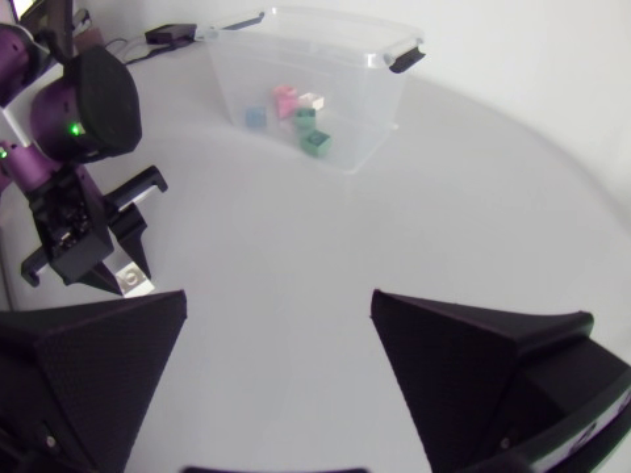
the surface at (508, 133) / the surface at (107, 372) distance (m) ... 0.672
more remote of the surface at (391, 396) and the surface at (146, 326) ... surface at (391, 396)
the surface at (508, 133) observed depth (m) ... 0.494
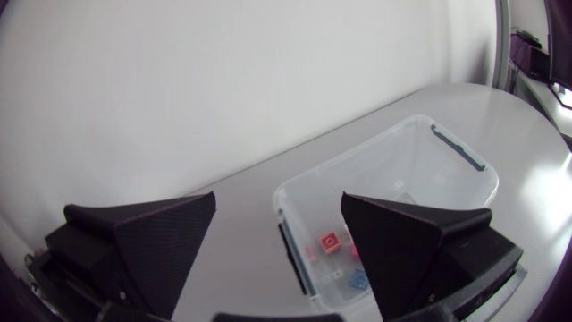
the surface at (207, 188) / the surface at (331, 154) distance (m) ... 0.379
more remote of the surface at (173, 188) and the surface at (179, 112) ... surface at (173, 188)
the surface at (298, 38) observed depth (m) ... 0.438
